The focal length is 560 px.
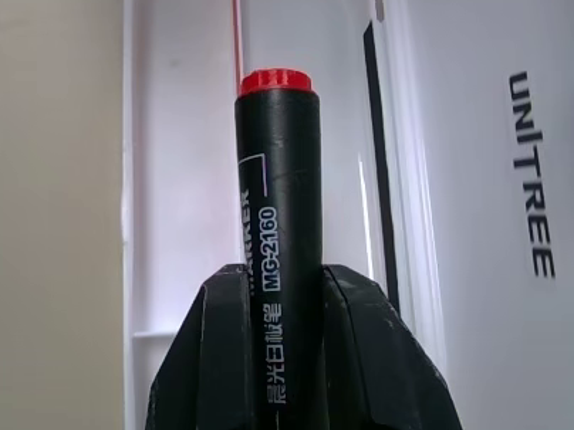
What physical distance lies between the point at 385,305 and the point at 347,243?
0.272ft

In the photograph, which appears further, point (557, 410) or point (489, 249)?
point (489, 249)

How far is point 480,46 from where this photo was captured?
0.528 ft

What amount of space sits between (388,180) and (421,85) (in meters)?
0.032

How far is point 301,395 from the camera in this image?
0.344 feet

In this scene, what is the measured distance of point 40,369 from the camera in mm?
160

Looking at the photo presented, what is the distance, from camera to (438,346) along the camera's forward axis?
162mm

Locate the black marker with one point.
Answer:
(273, 239)

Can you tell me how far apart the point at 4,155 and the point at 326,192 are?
0.344 ft

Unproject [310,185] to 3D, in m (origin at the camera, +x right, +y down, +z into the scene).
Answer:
(0.005, -0.006, 0.114)

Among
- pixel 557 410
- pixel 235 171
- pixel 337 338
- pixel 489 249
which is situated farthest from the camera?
pixel 235 171

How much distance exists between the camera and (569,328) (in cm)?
12.5

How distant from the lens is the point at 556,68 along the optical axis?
0.444 feet

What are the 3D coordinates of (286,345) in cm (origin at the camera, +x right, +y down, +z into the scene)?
(0.0, 2.5, 10.6)

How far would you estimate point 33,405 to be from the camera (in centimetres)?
15.7

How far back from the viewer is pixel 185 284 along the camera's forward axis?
17.1 cm

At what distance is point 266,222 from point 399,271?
7.8 centimetres

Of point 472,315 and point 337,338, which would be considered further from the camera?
point 472,315
